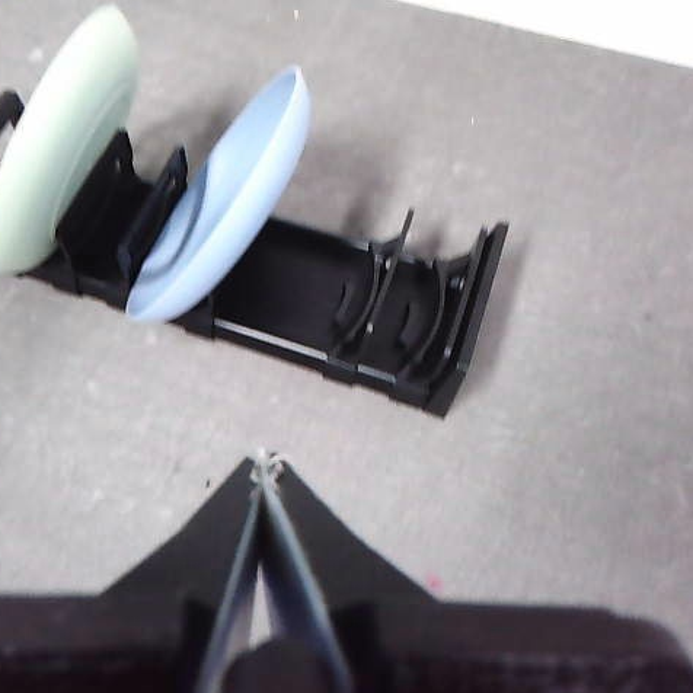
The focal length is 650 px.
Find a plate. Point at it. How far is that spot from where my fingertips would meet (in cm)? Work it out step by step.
Where the fingertips would meet: at (268, 472), depth ≈ 13.4 cm
Plate: at (268, 152), depth ≈ 36.4 cm
Forward = object depth - fingertip depth = 36.4 - 13.4 = 23.0 cm
Right of the fingertips ≈ 0.0 cm
Down from the fingertips ≈ -13.3 cm
Total distance = sqrt(forward^2 + right^2 + down^2) = sqrt(23.0^2 + 0.0^2 + (-13.3)^2) = 26.6 cm
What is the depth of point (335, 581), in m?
0.084
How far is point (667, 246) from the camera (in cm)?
52.3
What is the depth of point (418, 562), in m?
0.422
